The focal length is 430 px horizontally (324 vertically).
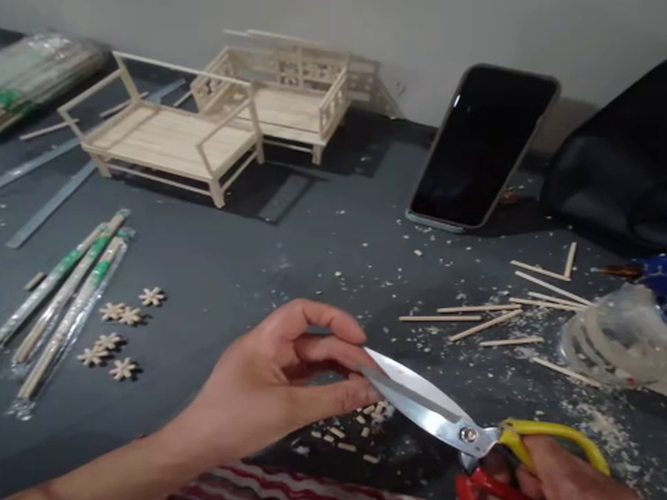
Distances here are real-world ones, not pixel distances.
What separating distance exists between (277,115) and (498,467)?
46.7 cm

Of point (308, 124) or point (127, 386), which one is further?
point (308, 124)

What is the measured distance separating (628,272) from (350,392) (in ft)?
0.583

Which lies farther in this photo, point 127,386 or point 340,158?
point 340,158

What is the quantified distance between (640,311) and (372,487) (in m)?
0.225

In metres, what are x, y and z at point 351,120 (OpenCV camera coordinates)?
(0.021, -0.188, 0.538)

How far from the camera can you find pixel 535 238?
1.398ft

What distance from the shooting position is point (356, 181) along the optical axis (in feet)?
1.573

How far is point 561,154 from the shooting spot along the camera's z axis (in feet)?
1.427

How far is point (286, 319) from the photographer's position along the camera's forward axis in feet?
0.740

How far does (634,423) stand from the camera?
29.7 cm

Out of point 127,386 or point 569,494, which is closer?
point 569,494

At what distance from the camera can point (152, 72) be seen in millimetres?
652

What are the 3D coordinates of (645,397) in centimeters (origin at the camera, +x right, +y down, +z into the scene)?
(24.4, 15.2, 31.2)

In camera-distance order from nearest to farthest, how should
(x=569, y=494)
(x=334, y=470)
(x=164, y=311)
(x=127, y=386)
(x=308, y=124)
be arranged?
(x=569, y=494) < (x=334, y=470) < (x=127, y=386) < (x=164, y=311) < (x=308, y=124)

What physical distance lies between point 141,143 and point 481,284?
1.173 ft

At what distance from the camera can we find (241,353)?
8.54 inches

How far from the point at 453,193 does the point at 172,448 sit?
342mm

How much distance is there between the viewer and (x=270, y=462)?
268 millimetres

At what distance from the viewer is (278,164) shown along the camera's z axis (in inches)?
19.49

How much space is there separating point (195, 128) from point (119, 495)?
410 mm

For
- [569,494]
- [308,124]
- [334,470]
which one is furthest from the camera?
[308,124]

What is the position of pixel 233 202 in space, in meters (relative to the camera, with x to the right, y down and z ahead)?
(-0.100, -0.058, 0.453)
